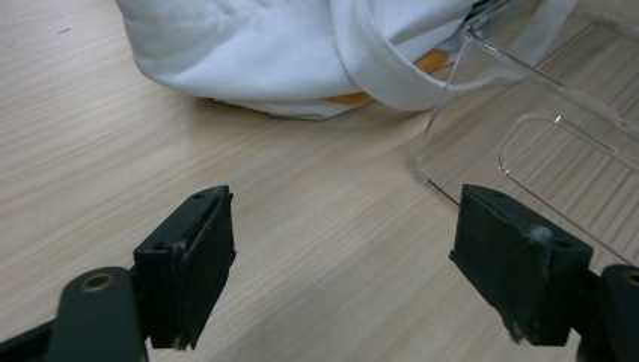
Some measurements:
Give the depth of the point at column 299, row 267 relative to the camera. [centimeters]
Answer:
14.3 cm
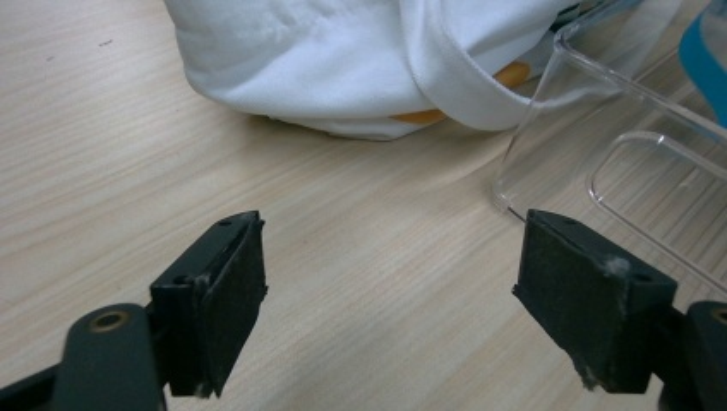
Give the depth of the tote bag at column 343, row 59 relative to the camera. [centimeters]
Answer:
17.2 cm
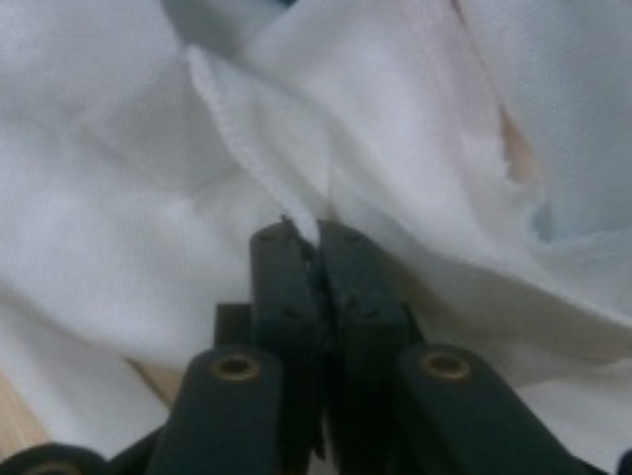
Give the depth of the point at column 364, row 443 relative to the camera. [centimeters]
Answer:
7.9 cm
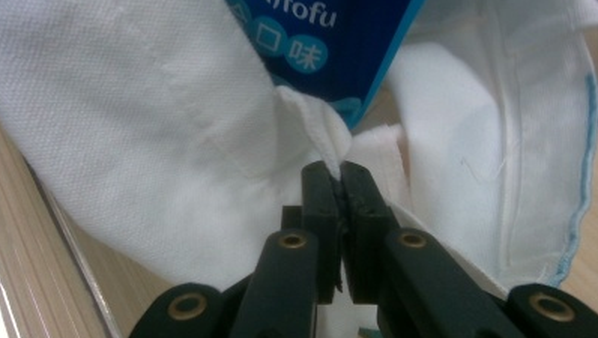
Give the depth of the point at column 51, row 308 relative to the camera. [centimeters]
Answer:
15.6 cm
